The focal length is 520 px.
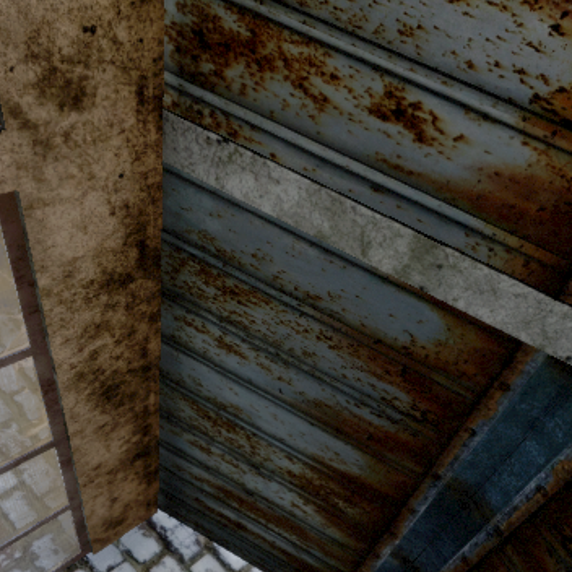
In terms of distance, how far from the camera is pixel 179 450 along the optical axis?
3.43 meters

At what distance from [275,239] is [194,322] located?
0.76 m

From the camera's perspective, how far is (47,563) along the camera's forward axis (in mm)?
3643

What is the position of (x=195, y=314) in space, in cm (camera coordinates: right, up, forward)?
(-44, -16, 264)

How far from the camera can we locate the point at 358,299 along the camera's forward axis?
2.10 m

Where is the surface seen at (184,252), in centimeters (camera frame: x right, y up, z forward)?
(-45, 13, 246)

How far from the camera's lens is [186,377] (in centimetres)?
296

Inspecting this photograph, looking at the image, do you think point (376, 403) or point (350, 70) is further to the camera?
point (376, 403)

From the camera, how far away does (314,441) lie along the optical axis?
269 cm

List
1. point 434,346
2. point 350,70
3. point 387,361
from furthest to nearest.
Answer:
point 387,361, point 434,346, point 350,70

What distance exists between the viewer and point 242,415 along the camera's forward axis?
9.44 ft

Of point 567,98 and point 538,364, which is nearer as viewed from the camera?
point 567,98

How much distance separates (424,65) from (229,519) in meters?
3.17

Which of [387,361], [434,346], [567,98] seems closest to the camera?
[567,98]

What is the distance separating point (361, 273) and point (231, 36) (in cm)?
89

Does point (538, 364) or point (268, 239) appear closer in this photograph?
point (538, 364)

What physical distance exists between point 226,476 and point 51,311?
1657 millimetres

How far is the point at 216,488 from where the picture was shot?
11.3ft

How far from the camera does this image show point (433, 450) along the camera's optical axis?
230 cm

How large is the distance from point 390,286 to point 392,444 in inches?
34.4

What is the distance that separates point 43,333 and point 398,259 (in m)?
1.54

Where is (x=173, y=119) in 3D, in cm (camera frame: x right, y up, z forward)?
(-41, 59, 212)

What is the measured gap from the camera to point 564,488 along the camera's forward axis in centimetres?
185
